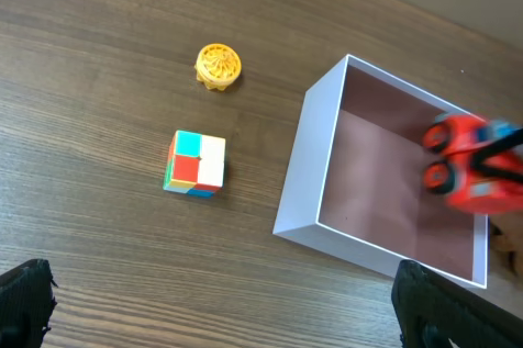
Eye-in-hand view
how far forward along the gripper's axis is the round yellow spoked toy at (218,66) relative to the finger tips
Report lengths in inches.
13.3 in
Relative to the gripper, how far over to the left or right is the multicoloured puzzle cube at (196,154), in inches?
left 1.0 in
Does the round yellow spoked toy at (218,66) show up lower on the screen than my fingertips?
no
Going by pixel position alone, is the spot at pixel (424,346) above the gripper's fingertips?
no
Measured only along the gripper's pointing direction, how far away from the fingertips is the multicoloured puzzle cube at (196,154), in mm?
232 mm
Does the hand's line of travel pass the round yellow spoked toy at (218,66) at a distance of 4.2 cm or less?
yes
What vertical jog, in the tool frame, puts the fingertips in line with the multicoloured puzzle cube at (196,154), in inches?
down 3.1 in
